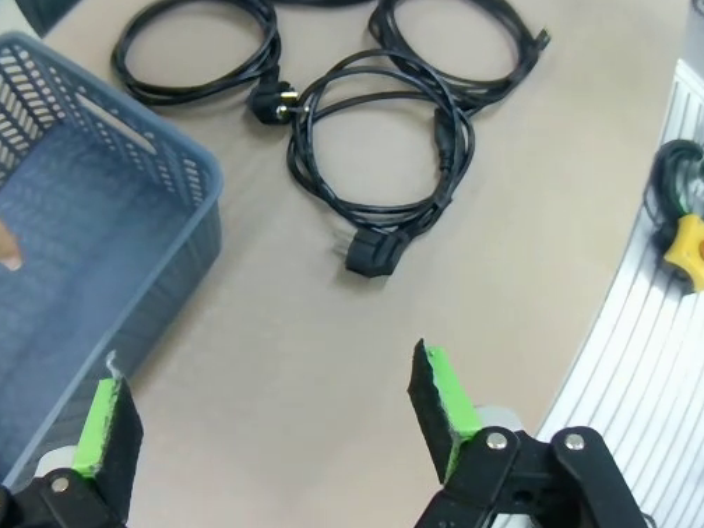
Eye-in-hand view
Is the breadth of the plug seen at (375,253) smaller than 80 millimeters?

Yep

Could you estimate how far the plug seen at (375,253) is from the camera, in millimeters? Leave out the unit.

374

